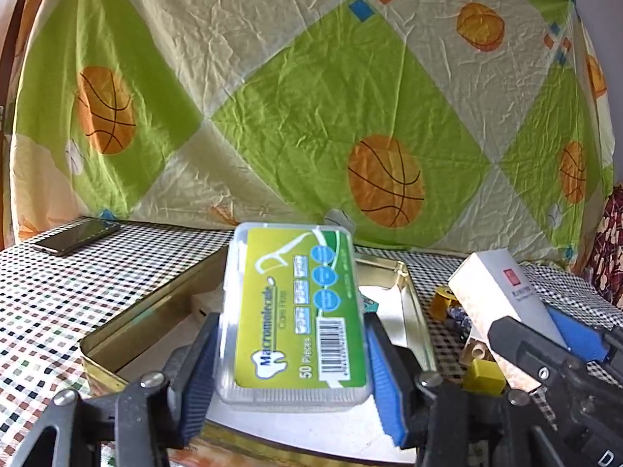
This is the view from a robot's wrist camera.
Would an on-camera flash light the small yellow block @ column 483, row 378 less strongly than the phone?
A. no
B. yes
A
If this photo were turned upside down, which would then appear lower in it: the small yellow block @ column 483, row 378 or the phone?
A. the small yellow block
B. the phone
B
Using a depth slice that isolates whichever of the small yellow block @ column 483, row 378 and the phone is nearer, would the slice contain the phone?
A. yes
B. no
B
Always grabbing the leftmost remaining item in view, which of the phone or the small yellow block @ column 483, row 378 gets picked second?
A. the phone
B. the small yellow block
B
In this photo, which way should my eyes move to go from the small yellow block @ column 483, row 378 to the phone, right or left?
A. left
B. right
A
